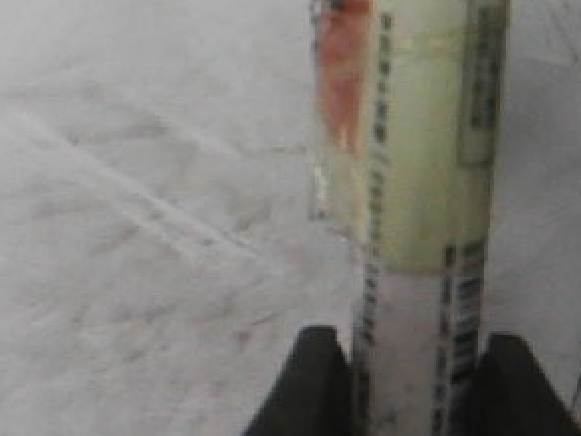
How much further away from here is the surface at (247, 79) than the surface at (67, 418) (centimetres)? It's 3.8 cm farther away.
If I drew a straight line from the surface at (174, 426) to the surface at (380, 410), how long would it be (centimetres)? I get 6.9 cm.
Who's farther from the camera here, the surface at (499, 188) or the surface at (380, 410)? The surface at (499, 188), it's more distant.
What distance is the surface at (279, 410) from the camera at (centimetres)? The surface at (279, 410) sits about 9.5 cm away.
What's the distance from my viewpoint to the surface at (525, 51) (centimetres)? 23.8 cm.
